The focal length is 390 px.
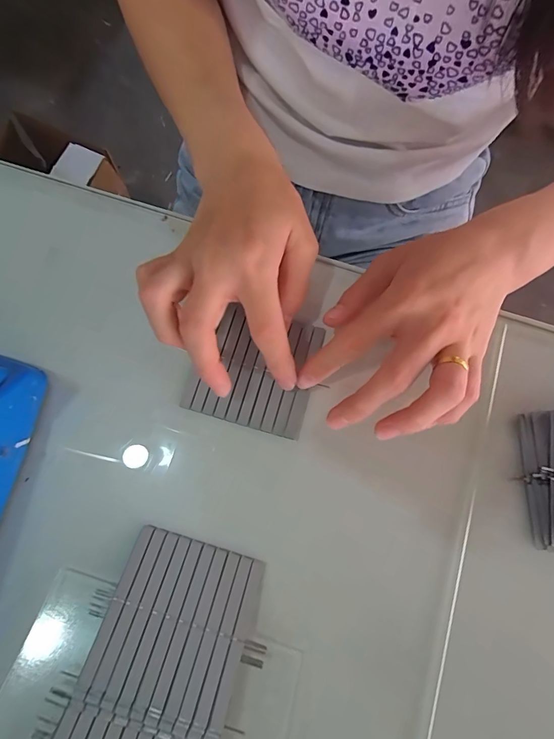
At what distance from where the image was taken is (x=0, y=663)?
0.22 m

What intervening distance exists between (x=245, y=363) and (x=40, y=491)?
0.15 m

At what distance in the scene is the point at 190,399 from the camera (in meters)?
0.26

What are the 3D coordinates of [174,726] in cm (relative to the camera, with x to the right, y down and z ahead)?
(-5.2, 18.1, 19.6)

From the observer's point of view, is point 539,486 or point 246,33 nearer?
point 539,486

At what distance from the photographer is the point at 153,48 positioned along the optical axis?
0.28m

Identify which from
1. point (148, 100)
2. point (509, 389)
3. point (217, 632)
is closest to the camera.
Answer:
point (217, 632)

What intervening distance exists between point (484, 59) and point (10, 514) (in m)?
0.38

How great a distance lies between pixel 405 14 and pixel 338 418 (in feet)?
0.72

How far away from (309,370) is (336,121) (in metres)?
0.21

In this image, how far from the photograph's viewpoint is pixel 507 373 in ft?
0.83

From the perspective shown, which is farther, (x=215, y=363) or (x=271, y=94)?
(x=271, y=94)

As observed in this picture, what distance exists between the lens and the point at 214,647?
21.2cm

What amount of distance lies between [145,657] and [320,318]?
0.22 metres

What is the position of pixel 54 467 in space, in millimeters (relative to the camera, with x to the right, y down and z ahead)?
(-142, 62, 246)

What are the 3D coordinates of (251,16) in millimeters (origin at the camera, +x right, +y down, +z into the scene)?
(-19, -261, 286)

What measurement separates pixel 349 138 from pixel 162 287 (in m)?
0.22

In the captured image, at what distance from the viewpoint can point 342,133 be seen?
0.32 metres

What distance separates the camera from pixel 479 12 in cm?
19.4

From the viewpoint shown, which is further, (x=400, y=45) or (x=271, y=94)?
(x=271, y=94)

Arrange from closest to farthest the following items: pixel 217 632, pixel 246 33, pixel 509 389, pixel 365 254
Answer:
pixel 217 632 → pixel 509 389 → pixel 246 33 → pixel 365 254

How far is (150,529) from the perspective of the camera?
236 millimetres

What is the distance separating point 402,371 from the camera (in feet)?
0.67
